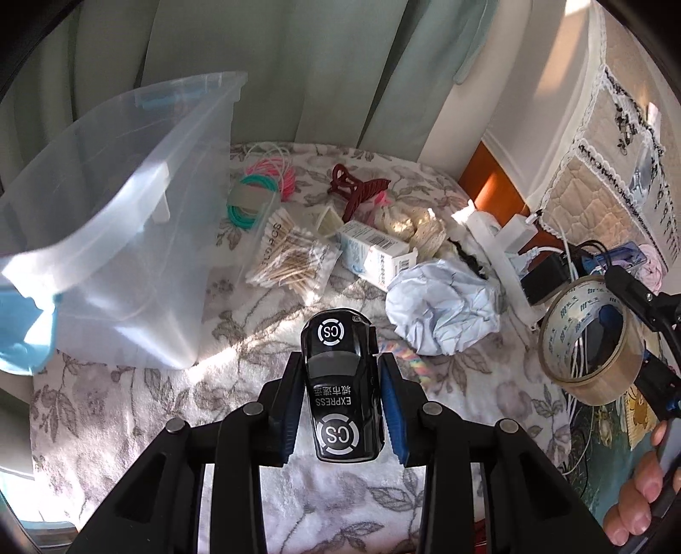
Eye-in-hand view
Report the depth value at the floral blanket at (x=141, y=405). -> 16.8 cm from the camera.
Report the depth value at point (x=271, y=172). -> 31.6 cm from the camera.
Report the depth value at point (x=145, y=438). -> 15.3 cm from the camera.
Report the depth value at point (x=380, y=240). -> 23.4 cm from the camera.
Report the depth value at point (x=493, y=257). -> 32.7 cm from the camera.
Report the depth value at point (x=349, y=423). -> 9.3 cm from the camera.
